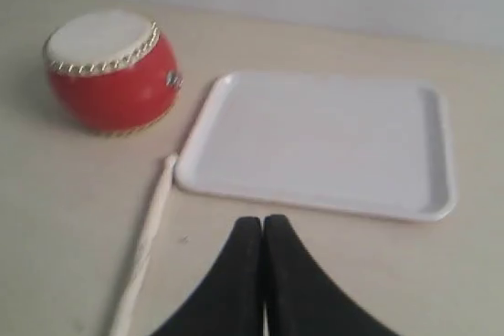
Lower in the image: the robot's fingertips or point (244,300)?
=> In the image, point (244,300) appears lower than the robot's fingertips.
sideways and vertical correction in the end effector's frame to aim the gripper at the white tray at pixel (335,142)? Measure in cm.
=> The in-plane displacement from the gripper axis to the white tray at pixel (335,142) amounts to 9 cm right and 11 cm down.
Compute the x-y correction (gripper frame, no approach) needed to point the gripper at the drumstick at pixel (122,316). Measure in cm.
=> In the gripper's own frame, pointing the fingers straight at the drumstick at pixel (122,316) calls for a shift of 11 cm left and 20 cm down.
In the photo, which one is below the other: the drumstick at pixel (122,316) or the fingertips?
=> In the photo, the drumstick at pixel (122,316) is below the fingertips.
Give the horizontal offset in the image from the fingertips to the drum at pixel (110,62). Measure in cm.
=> 14 cm left to line up with the drum at pixel (110,62).
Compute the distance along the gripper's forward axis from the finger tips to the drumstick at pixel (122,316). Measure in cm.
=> About 19 cm along the axis.
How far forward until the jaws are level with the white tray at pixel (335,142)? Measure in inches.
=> The white tray at pixel (335,142) is 13 in ahead.
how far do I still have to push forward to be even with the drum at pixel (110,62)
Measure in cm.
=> 35 cm forward.
